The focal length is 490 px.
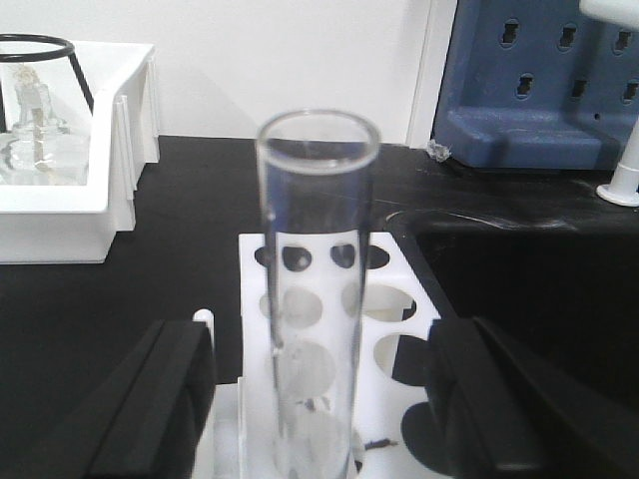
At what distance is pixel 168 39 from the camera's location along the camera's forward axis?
0.544 metres

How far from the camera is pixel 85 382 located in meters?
0.272

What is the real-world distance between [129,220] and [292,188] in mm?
324

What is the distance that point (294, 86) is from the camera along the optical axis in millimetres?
580

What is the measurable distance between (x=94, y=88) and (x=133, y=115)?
8.4 centimetres

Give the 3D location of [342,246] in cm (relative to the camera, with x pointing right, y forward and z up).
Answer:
(0.4, 9.7, -0.4)

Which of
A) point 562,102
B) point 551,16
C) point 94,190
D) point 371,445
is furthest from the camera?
point 562,102

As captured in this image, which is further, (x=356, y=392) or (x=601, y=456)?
(x=356, y=392)

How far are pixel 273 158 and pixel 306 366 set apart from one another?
0.046m

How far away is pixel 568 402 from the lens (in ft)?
0.254

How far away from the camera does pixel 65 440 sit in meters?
0.075

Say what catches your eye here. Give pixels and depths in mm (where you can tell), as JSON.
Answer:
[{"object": "clear glass test tube", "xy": [317, 299]}, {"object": "white rack", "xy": [254, 400], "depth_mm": 146}]

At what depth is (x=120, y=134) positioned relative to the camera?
1.142ft

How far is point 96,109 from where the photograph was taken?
1.097 feet

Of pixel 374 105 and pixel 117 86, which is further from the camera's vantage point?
pixel 374 105

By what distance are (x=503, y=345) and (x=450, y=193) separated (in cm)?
44.2

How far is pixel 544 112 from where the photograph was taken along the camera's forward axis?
58.9cm

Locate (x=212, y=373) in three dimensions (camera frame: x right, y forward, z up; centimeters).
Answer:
(-2.4, 11.2, -3.3)
